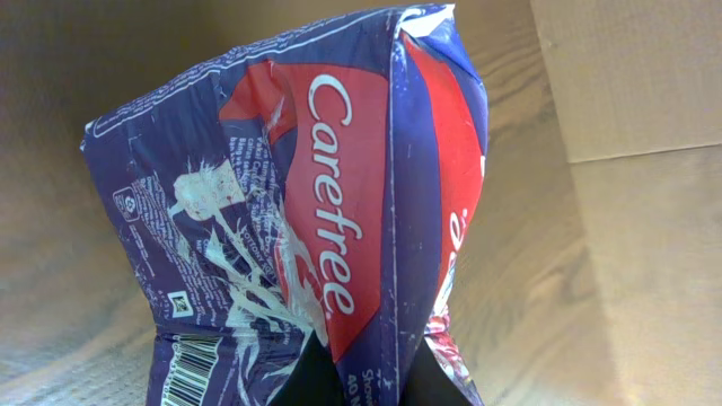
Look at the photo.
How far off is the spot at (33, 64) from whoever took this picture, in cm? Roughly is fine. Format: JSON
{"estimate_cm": 17}
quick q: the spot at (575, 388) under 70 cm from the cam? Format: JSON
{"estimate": true}
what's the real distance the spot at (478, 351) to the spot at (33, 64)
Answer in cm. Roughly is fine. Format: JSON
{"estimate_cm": 38}
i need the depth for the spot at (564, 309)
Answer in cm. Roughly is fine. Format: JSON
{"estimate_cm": 44}
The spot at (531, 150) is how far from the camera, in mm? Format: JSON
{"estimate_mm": 419}
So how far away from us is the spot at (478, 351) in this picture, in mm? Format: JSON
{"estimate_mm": 345}
